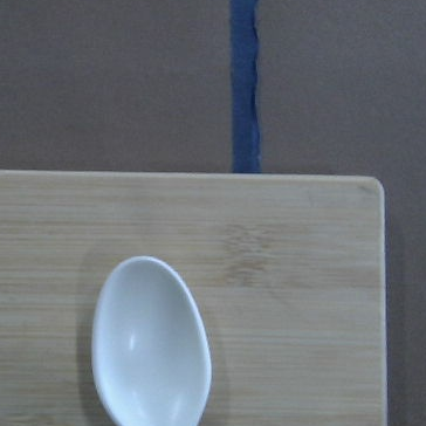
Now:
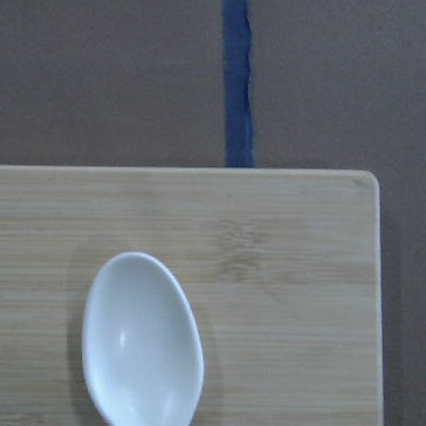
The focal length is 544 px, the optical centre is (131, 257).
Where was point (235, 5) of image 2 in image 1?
[243, 12]
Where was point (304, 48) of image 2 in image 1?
[310, 55]
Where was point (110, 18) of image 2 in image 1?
[119, 25]
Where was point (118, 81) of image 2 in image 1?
[127, 87]
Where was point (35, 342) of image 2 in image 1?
[45, 344]
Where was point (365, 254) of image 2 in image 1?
[370, 259]
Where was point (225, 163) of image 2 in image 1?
[232, 168]
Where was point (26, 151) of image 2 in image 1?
[36, 156]
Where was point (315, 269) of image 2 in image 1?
[321, 274]
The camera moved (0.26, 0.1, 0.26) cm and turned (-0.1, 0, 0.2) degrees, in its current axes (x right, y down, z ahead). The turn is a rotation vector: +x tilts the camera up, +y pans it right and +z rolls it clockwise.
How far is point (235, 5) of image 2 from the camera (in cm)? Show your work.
In image 1: (243, 12)
Lens distortion: small
With the camera's turn undone = (243, 12) rotated by (0.1, 0, -0.2) degrees = (242, 10)
Shift in x = 242 - 235 = 7 px, too small to triangulate
Estimated depth: about 18.6 cm
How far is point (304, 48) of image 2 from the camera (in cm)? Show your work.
In image 1: (310, 55)
Lens distortion: small
With the camera's turn undone = (310, 55) rotated by (0.1, 0, -0.2) degrees = (309, 53)
Shift in x = 309 - 304 = 5 px, too small to triangulate
Estimated depth: about 18.6 cm
